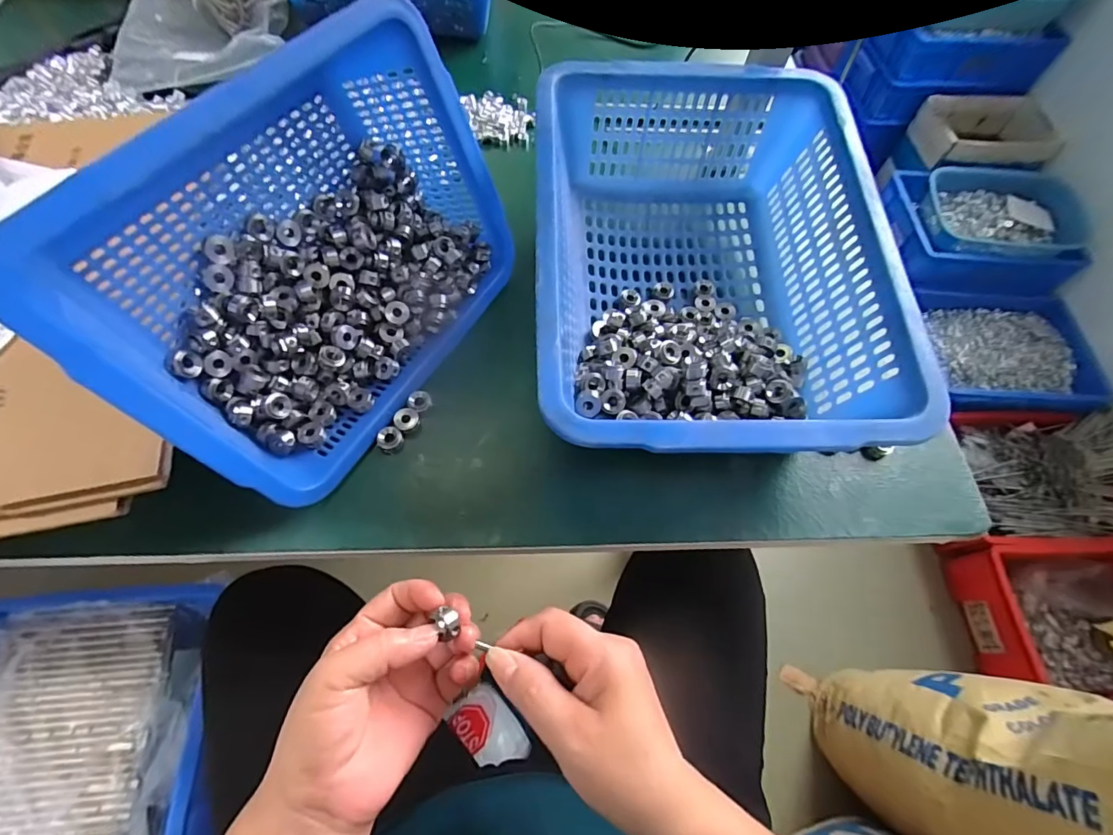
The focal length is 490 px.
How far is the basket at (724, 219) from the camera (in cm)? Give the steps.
Edges: (537, 384), (947, 387)
Actual span ≈ 35.1 cm
Apparent span = √((947 − 537)² + (387 − 384)²) = 410 px
Depth = focal length × actual span ÷ apparent span = 490 × 35.1 ÷ 410 = 41.9 cm
